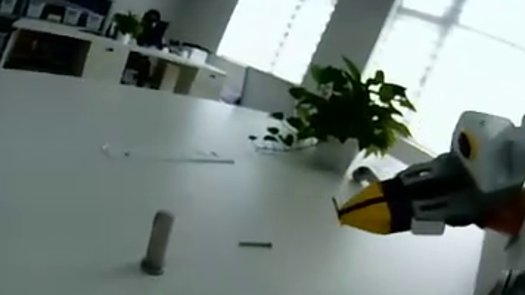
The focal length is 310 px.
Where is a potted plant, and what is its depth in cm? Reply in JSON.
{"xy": [350, 114], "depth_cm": 93.7}
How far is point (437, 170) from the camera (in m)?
0.279
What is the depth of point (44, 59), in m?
3.348
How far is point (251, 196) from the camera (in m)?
0.558
